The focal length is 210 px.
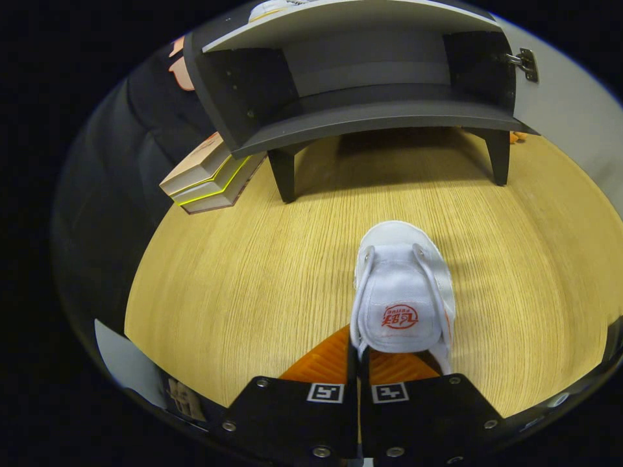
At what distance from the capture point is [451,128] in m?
0.337

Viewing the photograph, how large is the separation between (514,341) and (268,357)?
0.799 ft

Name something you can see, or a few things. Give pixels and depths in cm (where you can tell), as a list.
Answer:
- wooden table [246,285]: 25.2 cm
- cabinet [363,77]

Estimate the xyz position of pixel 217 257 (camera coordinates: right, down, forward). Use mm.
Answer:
(-149, 39, 307)

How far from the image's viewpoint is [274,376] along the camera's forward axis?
0.549 ft

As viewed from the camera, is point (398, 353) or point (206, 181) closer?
point (398, 353)

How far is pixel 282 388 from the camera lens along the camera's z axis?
6.4cm

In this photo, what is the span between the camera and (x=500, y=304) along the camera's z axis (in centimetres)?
12.8

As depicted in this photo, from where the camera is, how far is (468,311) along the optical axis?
14.1cm

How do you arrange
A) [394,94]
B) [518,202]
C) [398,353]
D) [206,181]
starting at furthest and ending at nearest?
[206,181] > [394,94] > [518,202] > [398,353]

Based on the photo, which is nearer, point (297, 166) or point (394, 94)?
point (394, 94)

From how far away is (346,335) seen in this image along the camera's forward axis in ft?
0.394

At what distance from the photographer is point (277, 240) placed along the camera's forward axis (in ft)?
0.927

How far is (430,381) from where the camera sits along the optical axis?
0.055m

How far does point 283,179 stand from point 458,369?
330 mm

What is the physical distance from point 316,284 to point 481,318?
17.2 cm

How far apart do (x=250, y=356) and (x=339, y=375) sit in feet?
0.520

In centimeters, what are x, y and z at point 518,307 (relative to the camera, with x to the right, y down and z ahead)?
(18.9, 8.1, 11.6)
